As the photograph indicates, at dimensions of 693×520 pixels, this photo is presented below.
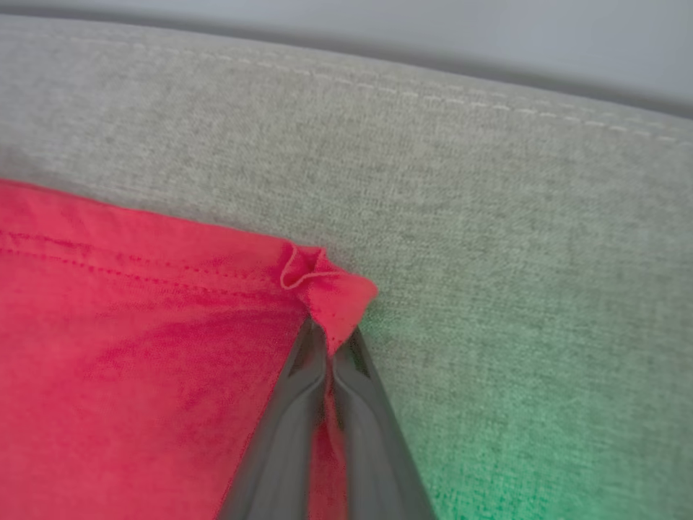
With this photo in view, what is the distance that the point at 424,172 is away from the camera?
0.119 meters

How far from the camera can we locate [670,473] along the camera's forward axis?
0.098 m

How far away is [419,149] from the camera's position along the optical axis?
119mm

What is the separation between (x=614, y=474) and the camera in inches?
3.84

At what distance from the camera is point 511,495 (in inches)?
3.68

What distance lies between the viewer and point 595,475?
0.097 metres

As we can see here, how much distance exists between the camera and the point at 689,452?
99mm

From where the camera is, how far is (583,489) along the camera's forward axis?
9.7cm

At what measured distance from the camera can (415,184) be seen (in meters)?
0.118
